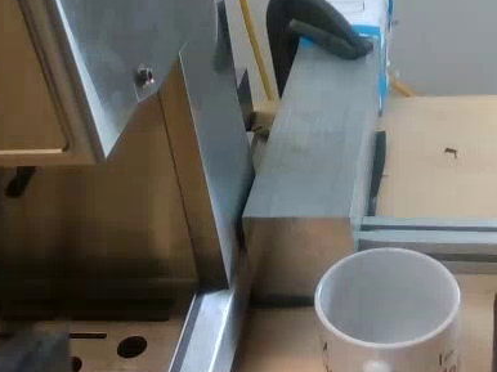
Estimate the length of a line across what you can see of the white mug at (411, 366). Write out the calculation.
True size: about 7.4 cm
Opposite edges: (325, 366), (460, 366)
Size in the image = 460 - 325 = 135 px
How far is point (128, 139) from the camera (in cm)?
47.6
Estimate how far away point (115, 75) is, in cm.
35.5
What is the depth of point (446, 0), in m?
1.147
